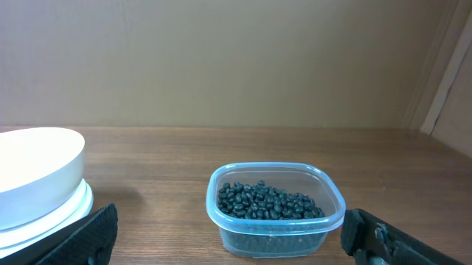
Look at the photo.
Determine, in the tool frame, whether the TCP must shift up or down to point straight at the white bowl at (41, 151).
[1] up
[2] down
2
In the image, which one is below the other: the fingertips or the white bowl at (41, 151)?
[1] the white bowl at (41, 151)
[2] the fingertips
2
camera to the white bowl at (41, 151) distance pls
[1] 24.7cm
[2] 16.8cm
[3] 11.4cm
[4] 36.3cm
4
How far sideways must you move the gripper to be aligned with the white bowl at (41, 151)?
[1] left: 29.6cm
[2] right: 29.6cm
1
